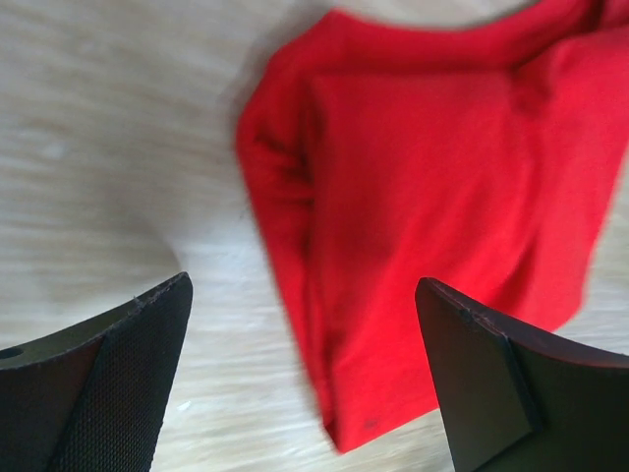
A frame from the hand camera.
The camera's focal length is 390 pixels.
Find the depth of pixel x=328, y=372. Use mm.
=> Along the camera's viewing axis, pixel x=328, y=372 is 196 millimetres out.
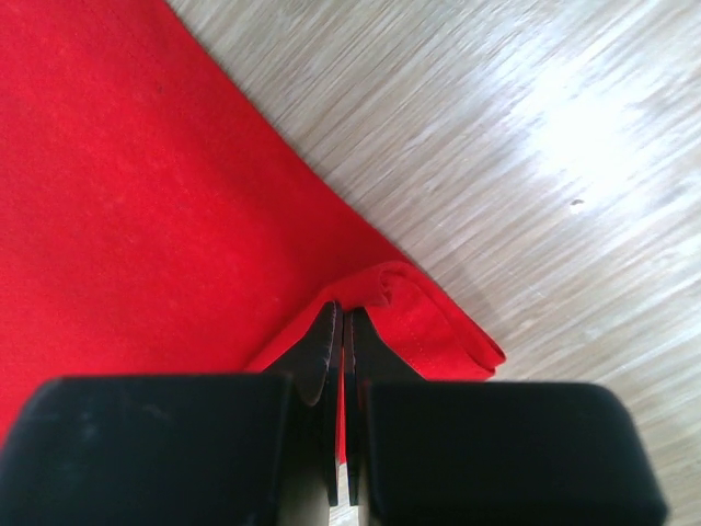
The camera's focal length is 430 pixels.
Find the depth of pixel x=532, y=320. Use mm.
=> Along the camera's viewing axis, pixel x=532, y=320 is 178 millimetres out.
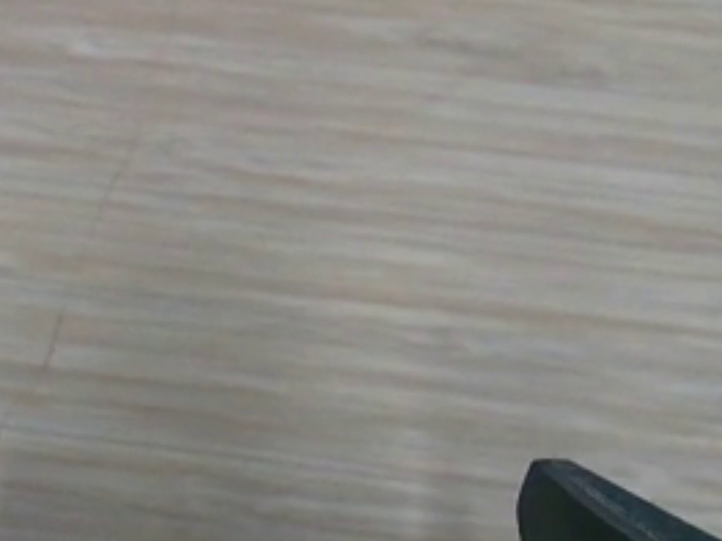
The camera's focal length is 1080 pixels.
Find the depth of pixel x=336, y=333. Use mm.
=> Along the camera's viewing axis, pixel x=336, y=333 is 201 millimetres out.
